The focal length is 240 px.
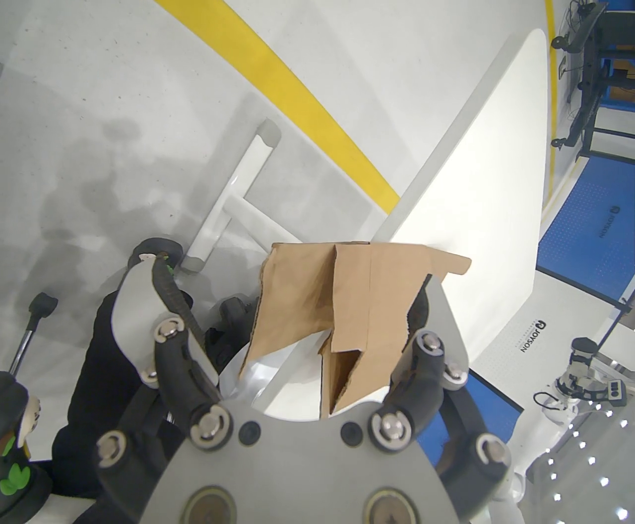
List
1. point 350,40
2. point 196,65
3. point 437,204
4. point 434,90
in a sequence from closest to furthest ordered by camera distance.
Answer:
point 437,204
point 196,65
point 350,40
point 434,90

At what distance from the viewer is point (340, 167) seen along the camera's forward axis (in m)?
0.867

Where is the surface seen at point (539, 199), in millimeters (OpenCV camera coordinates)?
(360, -101, 339)

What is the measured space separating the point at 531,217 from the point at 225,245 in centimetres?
72.8

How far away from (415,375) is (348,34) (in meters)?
0.933

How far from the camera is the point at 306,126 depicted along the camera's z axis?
0.730 meters

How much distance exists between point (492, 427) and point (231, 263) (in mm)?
3346

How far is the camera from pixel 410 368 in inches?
3.20

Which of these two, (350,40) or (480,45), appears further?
(480,45)

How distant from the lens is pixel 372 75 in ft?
2.513

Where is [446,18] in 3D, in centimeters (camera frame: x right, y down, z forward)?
(53.3, -92.6, 79.9)

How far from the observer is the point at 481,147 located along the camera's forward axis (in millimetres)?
182

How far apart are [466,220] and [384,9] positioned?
0.879 metres

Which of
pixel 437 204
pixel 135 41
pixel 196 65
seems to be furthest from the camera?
pixel 196 65

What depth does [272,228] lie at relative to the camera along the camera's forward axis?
1.596ft

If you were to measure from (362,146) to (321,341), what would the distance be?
0.872 m

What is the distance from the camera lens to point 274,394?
20.7 cm

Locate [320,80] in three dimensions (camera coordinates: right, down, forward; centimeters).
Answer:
(5.0, -55.1, 68.6)

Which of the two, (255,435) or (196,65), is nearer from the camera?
(255,435)

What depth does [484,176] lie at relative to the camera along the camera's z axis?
206 mm

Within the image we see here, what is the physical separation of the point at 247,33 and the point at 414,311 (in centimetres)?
75.2

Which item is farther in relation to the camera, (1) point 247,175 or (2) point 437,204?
(1) point 247,175

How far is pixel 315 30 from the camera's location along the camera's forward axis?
615 mm
